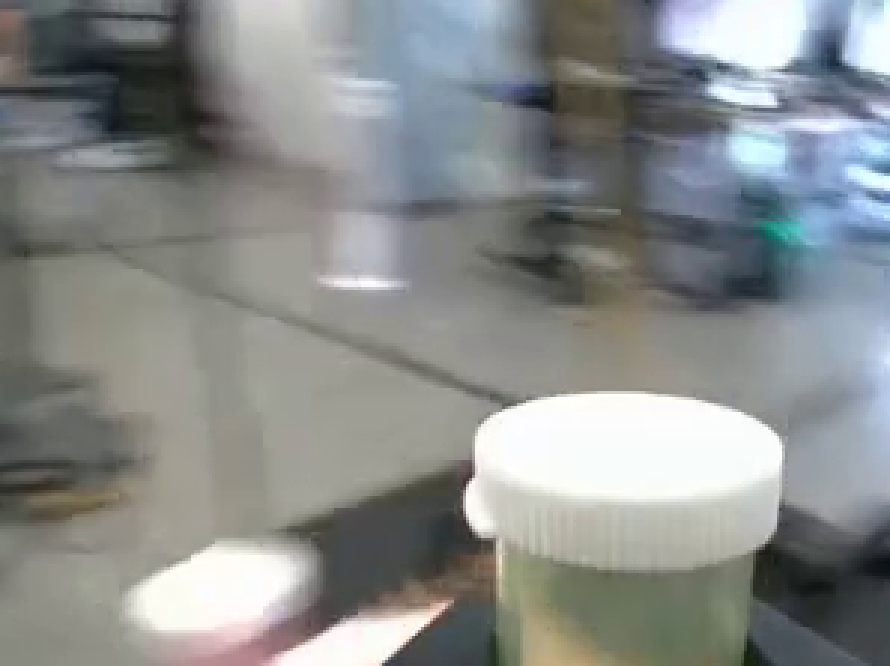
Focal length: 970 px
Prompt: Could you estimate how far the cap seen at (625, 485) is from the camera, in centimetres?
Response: 7.9

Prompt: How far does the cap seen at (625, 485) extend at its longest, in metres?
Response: 0.026

